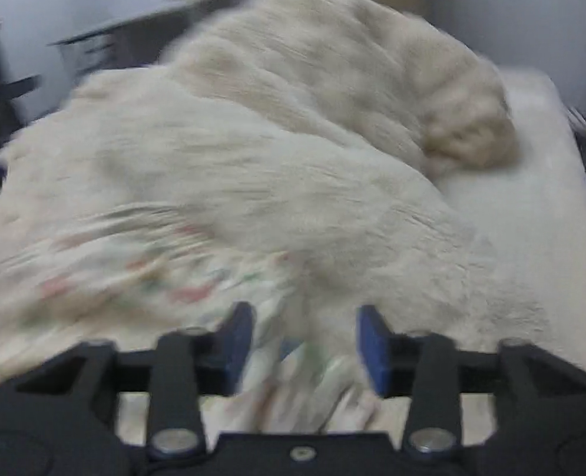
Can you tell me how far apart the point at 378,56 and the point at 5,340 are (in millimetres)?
555

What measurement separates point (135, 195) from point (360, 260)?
0.786ft

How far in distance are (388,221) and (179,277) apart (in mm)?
152

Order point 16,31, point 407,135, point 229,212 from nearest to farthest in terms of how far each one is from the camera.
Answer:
1. point 229,212
2. point 407,135
3. point 16,31

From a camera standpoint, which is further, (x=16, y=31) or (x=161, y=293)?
(x=16, y=31)

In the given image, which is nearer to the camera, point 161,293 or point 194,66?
point 161,293

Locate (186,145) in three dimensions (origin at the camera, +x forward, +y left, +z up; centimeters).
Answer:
(38.5, 9.7, 8.3)

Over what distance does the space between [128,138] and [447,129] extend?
1.428 ft

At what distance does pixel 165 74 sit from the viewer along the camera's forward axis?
0.512m

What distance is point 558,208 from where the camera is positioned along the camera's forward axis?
1.708ft

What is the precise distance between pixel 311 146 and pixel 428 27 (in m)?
0.447

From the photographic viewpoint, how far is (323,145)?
372 millimetres

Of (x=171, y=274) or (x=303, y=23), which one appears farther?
(x=303, y=23)

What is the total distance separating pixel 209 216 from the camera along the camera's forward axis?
34.7 centimetres

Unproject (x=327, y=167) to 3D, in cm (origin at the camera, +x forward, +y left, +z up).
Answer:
(34.7, -2.8, 5.6)

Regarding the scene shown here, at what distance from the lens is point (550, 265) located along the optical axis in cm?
44.3

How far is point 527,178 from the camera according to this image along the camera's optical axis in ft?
1.929

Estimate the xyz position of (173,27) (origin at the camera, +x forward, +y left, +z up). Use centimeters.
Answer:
(192.6, 59.6, 102.9)

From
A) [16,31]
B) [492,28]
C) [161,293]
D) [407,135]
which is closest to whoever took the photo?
[161,293]

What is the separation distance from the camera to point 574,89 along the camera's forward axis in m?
1.475

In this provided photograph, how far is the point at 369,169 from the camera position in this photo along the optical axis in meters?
0.348

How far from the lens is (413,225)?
309 mm

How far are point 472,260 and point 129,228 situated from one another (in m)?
0.258
